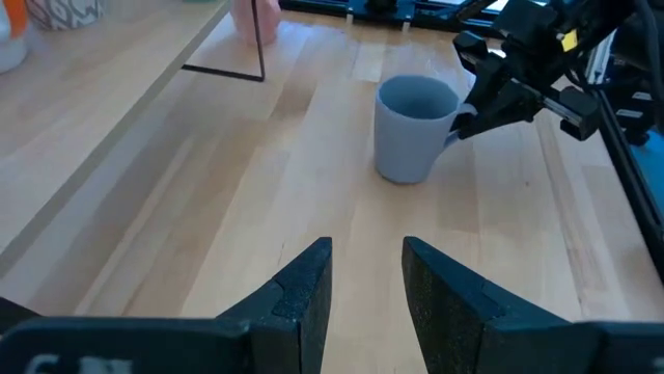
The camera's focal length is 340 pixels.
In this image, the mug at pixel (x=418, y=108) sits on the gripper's right.
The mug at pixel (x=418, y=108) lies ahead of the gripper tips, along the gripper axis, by 12.3in.
